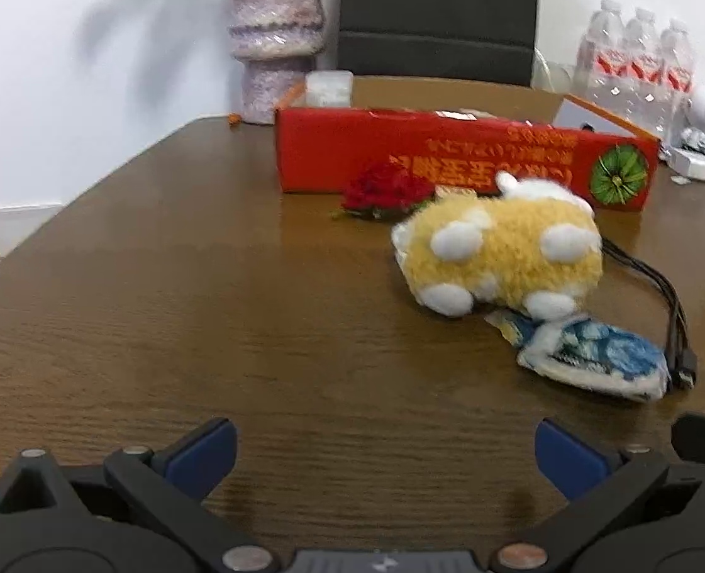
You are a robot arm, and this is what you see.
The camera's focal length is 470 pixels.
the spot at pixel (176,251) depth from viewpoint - 30.0 centimetres
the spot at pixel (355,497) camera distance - 14.8 centimetres
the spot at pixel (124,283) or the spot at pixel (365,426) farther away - the spot at pixel (124,283)
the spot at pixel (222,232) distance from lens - 32.1 centimetres
